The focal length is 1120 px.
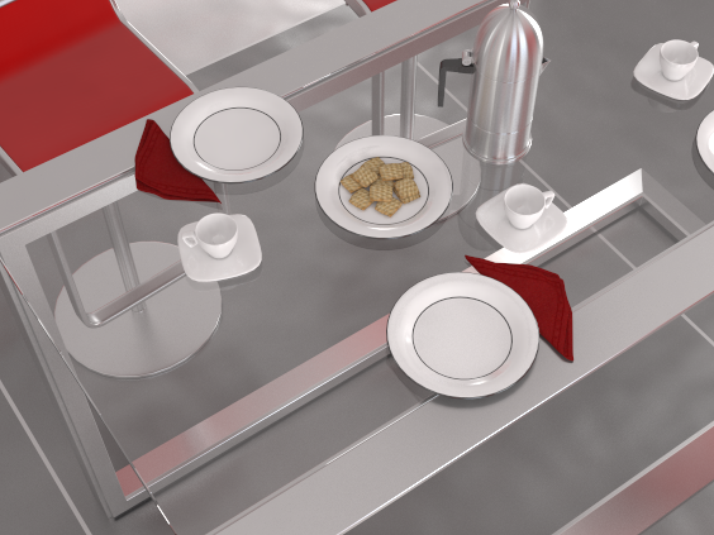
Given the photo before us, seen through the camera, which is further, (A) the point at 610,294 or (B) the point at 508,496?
(B) the point at 508,496

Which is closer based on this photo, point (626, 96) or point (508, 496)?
point (626, 96)

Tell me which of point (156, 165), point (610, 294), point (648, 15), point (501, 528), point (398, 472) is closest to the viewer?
point (398, 472)

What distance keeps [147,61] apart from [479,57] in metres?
0.92

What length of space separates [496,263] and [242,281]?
38cm

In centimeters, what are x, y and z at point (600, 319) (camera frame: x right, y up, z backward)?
(35, -7, -161)

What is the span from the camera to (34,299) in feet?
5.39

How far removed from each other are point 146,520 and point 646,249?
53.4 inches

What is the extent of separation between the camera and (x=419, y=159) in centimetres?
179

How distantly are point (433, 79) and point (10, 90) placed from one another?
908 mm

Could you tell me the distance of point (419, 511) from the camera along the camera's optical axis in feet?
8.24

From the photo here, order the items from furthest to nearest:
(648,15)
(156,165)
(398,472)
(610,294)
(648,15), (156,165), (610,294), (398,472)

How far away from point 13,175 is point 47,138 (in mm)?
98

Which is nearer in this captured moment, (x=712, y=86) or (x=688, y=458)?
(x=712, y=86)

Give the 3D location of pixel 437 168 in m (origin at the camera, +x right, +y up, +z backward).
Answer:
(0.13, 0.16, -1.78)

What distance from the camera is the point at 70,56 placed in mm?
2345

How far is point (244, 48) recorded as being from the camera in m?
3.45

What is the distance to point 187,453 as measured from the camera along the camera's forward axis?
4.88 ft

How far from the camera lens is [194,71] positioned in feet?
11.1

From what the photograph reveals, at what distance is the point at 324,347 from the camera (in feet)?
5.21

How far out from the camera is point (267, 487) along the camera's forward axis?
1455 mm

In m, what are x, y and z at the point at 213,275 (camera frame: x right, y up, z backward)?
(-0.21, -0.01, -1.65)

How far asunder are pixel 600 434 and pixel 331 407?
4.18ft
